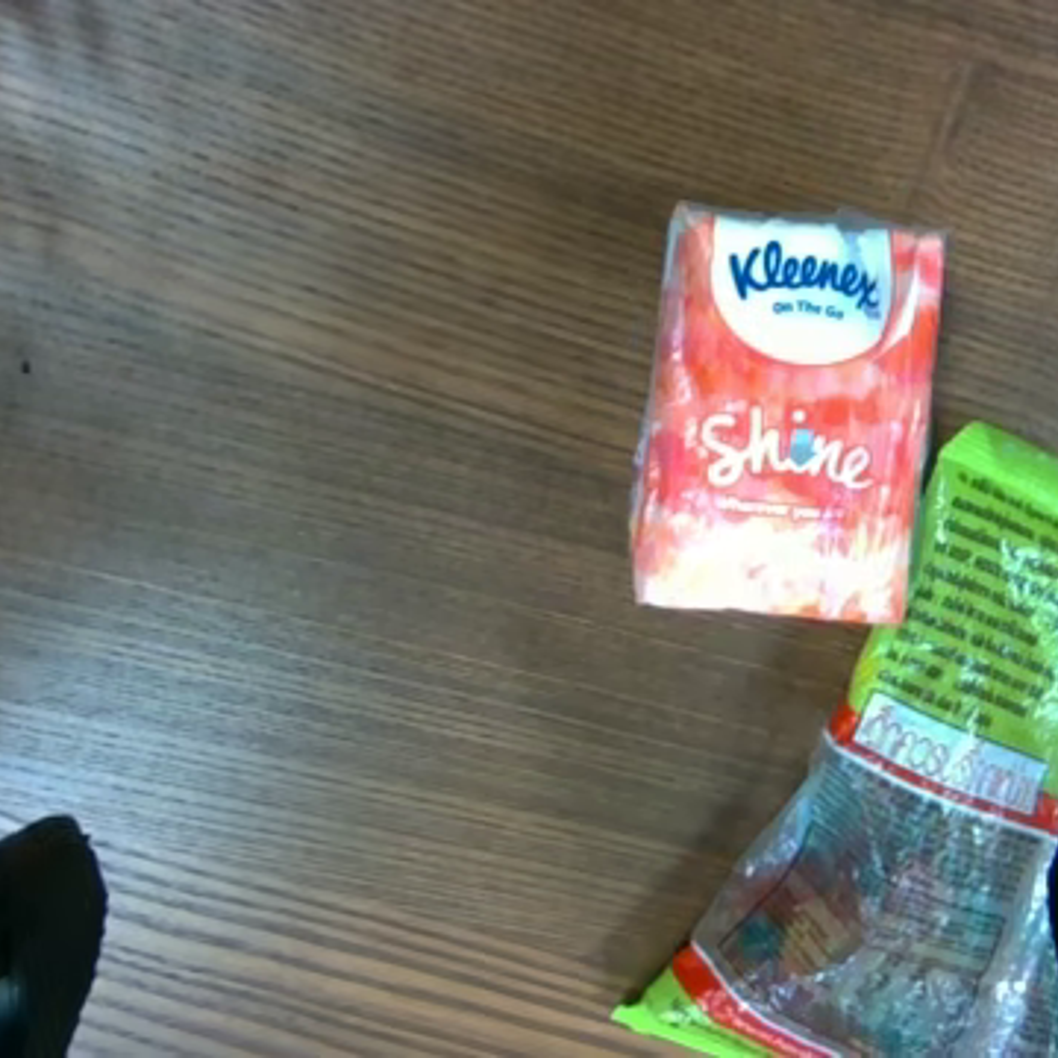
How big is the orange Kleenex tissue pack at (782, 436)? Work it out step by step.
Real span ≈ 7.2 cm
Edge pixels: (765, 612), (805, 220)
Span in the image = √((805 - 765)² + (612 - 220)²) = 394 px
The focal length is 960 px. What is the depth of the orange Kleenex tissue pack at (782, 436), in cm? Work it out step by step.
Distance = focal length × real span / span in the image = 960 × 7.2 / 394 = 17.5 cm
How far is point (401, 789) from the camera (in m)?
0.226
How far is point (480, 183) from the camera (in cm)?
19.4
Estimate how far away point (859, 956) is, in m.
0.224
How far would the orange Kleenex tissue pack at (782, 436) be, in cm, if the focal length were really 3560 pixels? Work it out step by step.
Distance = focal length × real span / span in the image = 3560 × 7.2 / 394 = 65.1 cm
